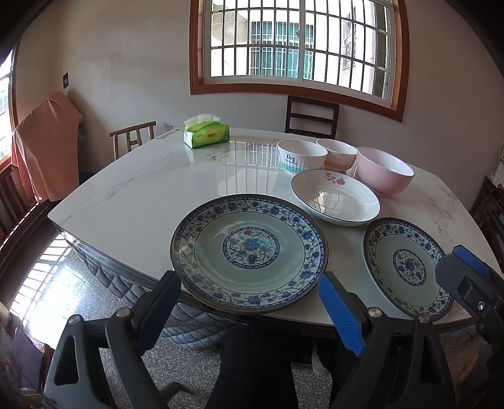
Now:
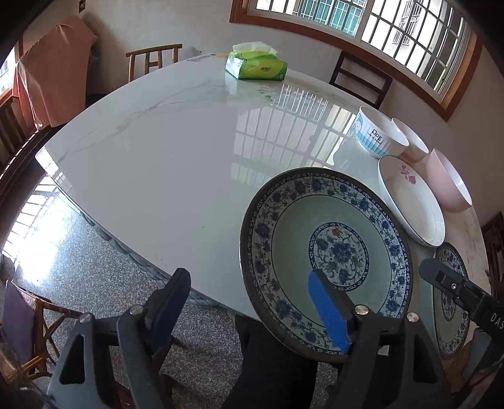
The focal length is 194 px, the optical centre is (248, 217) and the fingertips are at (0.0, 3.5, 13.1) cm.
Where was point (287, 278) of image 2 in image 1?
[205, 262]
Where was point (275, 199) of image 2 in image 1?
[199, 219]
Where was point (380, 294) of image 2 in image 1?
[293, 268]
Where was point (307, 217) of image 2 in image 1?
[224, 227]
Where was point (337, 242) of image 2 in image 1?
[247, 238]
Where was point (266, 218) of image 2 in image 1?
[192, 230]
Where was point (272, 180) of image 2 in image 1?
[196, 208]
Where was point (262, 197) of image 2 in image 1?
[188, 218]
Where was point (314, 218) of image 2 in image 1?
[230, 227]
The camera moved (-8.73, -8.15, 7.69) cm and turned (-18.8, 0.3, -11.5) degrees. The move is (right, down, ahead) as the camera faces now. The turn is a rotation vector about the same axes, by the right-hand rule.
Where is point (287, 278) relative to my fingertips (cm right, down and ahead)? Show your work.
Same point in image 1: (205, 262)
Lens distortion: small
With the camera's turn undone = (205, 262) rotated by (18.8, -0.3, 11.5) degrees = (203, 188)
Shift in y = 188 - 278 = -90 px
Pixels from centre = 188 - 217 = -29 px
Depth = (focal length * move down - pixels from centre * move ahead) / shift = (194 * (-8.15) - (-29) * 7.69) / (-90) = (-1581.1 - (-223.01)) / (-90) = -1358.09 / (-90) = 15.1 cm
Right of the camera ≈ 3.2 cm
Down from the camera ≈ 5.0 cm
Offset = (right, down, depth) - fingertips = (3.2, 5.0, 15.1) - (0.0, 3.5, 13.1) = (3.2, 1.5, 2.0) cm
Would closing now pinch that exact spot? no
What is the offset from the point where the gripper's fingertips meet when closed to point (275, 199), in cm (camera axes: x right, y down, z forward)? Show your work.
Same point in image 1: (199, 219)
Lens distortion: small
With the camera's turn undone = (199, 219) rotated by (18.8, -0.3, 11.5) degrees = (202, 143)
Shift in x = 202 - 275 = -73 px
Pixels from centre = 202 - 248 = -46 px
Depth = (focal length * move right - pixels from centre * move ahead) / shift = (194 * (-8.73) - (-46) * 7.69) / (-73) = (-1693.62 - (-353.74)) / (-73) = -1339.88 / (-73) = 18.4 cm
Right of the camera = (x - centre x) * depth / focal length = (275 - 248) * 18.4 / 194 = 2.6 cm
Down from the camera = (y - centre y) * depth / focal length = (199 - 217) * 18.4 / 194 = -1.7 cm
Offset = (right, down, depth) - fingertips = (2.6, -1.7, 18.4) - (0.0, 3.5, 13.1) = (2.6, -5.2, 5.3) cm
Would closing now pinch that exact spot? no
